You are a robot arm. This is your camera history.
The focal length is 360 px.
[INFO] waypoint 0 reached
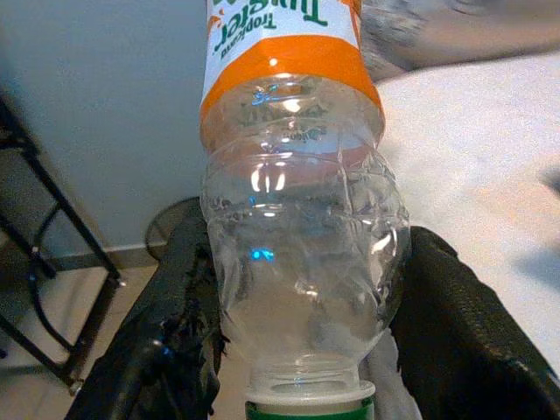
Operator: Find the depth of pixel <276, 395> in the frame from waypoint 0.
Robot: The camera is 2.8 in from pixel <276, 395> in the frame from waypoint 0.
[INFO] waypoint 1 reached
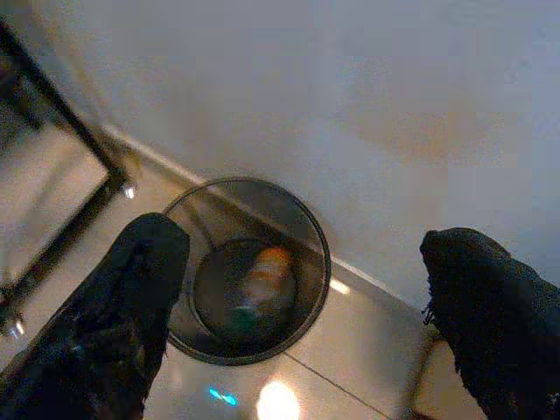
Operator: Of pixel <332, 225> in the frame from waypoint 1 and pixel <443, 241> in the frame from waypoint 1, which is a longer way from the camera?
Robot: That's pixel <332, 225> in the frame from waypoint 1.
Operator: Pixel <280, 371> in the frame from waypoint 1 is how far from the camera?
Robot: 25.3 in or so.
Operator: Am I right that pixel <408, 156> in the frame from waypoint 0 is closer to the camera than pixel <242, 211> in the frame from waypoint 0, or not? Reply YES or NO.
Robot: NO.
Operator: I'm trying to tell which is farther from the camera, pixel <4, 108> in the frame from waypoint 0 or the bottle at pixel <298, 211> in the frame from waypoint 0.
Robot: Pixel <4, 108> in the frame from waypoint 0 is further.
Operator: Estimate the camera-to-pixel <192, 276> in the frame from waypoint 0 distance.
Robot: It's roughly 2.7 in from the lens.
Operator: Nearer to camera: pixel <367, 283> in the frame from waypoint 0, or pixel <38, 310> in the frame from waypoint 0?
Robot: The closer one is pixel <367, 283> in the frame from waypoint 0.
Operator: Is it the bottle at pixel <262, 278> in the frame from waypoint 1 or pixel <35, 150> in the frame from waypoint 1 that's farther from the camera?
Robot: Pixel <35, 150> in the frame from waypoint 1 is the more distant one.
